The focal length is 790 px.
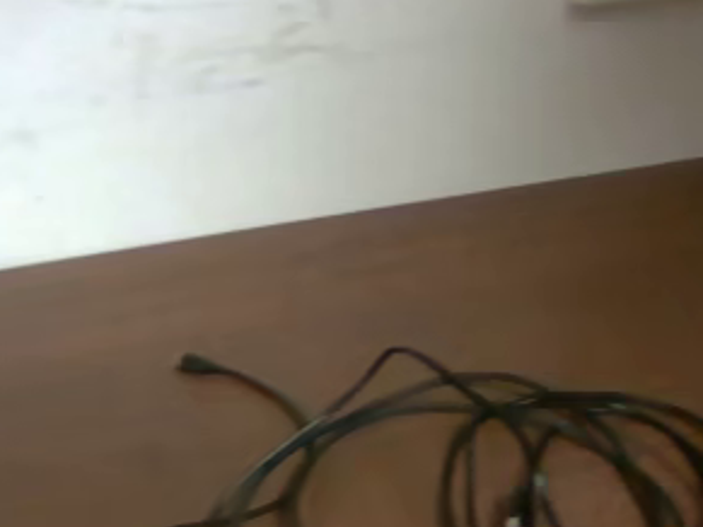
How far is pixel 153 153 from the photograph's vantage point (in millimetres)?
590

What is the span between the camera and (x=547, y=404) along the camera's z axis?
1.284ft

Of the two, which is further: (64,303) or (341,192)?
(341,192)

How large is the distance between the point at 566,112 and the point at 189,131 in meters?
0.30

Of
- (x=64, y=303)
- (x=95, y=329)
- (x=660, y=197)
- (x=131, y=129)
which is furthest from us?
(x=660, y=197)

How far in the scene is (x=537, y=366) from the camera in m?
0.43

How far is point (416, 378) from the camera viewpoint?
0.43m

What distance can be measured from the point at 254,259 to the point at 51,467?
23.7 centimetres

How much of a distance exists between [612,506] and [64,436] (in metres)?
0.27

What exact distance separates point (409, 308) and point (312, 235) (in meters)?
0.14

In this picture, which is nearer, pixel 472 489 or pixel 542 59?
pixel 472 489

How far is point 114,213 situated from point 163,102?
95 millimetres

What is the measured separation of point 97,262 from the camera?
60.0 centimetres

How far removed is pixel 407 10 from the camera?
0.58 metres

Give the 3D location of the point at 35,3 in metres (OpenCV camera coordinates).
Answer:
(-0.212, -0.174, 0.530)

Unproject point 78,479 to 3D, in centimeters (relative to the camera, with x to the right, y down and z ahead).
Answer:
(-13.2, 10.5, 37.3)

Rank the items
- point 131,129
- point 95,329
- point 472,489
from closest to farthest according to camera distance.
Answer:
point 472,489
point 95,329
point 131,129

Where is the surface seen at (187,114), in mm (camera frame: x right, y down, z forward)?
(-121, -109, 584)

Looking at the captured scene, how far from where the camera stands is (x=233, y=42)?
568 millimetres

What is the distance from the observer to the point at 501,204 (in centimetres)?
63.1

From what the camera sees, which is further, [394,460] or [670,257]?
[670,257]

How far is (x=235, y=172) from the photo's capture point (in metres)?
0.61

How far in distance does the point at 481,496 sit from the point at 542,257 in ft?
0.80
